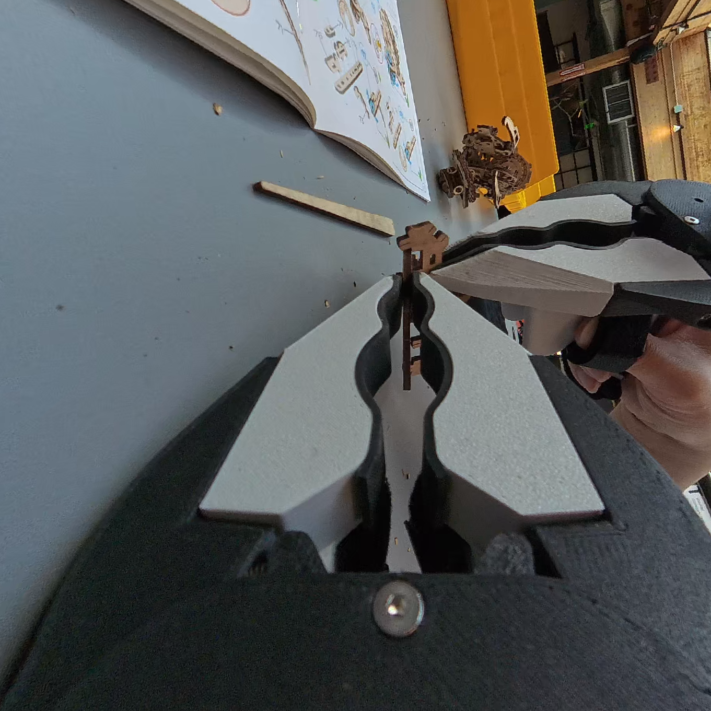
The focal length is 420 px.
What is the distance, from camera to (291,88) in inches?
4.86

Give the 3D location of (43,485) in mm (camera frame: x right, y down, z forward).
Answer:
(-45, 18, 72)

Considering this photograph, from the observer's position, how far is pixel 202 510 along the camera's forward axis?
0.072 metres

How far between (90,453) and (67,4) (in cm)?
8.0

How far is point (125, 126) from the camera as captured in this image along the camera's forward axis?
0.087 metres

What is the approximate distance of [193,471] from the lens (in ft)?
0.254

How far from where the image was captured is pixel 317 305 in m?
0.143

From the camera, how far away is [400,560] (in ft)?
0.593

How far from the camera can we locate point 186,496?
0.074 meters

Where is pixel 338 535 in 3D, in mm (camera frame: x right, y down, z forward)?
(-2, 31, 80)

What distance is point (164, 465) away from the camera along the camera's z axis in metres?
0.079

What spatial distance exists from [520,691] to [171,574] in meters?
0.046

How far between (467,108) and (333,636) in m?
0.597

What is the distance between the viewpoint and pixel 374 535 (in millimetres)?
158

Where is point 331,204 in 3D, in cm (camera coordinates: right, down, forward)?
(-0.7, -5.6, 15.2)
